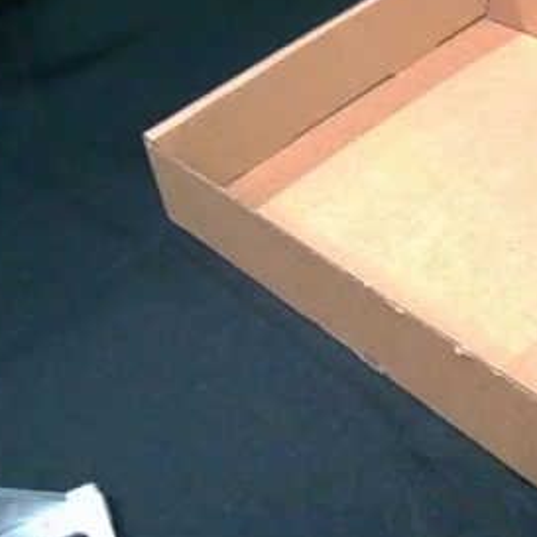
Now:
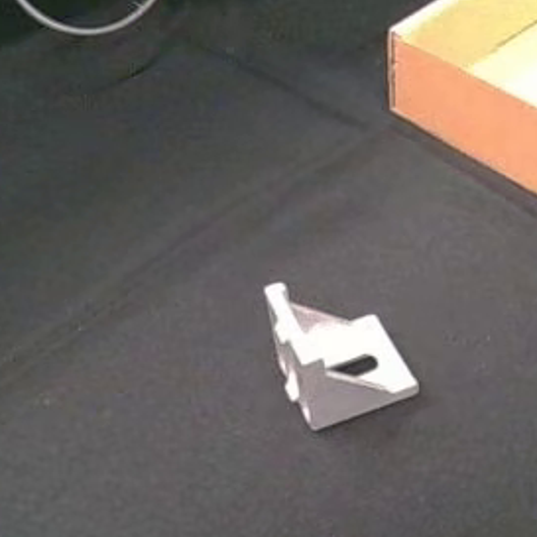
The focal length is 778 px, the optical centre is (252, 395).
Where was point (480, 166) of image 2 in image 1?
[253, 285]
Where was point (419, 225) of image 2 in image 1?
[175, 360]
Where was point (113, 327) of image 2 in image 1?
out of view
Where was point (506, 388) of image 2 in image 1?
out of view
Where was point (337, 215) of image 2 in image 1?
[87, 349]
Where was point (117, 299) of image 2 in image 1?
out of view
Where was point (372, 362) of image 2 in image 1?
out of view
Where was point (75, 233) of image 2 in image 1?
out of view
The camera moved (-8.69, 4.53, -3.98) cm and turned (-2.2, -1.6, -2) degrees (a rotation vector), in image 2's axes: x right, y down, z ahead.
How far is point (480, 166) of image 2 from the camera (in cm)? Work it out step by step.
Same point in image 1: (253, 285)
Lens distortion: small
With the camera's turn undone = (253, 285) rotated by (2.2, 1.6, 2) degrees = (279, 255)
Shift in x = 279 - 480 = -201 px
Pixels from centre = 279 - 252 = 27 px
Depth = (focal length * move right - pixels from centre * move ahead) / shift = (778 * (-8.69) - 27 * (-3.98)) / (-201) = (-6760.82 - (-107.46)) / (-201) = -6653.36 / (-201) = 33.1 cm
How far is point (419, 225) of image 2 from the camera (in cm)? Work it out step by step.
Same point in image 1: (175, 360)
Lens distortion: small
With the camera's turn undone = (175, 360) rotated by (2.2, 1.6, 2) degrees = (199, 328)
Shift in x = 199 - 419 = -220 px
Pixels from centre = 199 - 252 = -53 px
Depth = (focal length * move right - pixels from centre * move ahead) / shift = (778 * (-8.69) - (-53) * (-3.98)) / (-220) = (-6760.82 - 210.94) / (-220) = -6971.76 / (-220) = 31.7 cm
